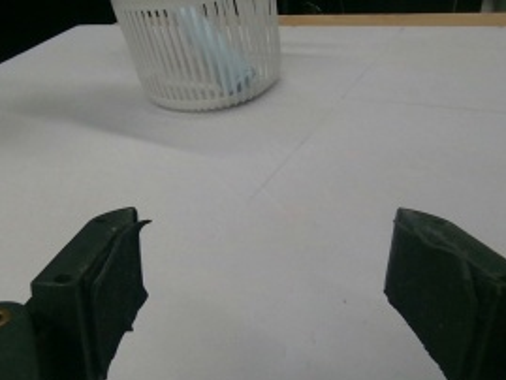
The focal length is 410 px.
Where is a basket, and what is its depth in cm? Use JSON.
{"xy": [204, 44], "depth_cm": 29.6}
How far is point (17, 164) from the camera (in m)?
0.324
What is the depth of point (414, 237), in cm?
8.7
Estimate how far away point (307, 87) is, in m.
0.328
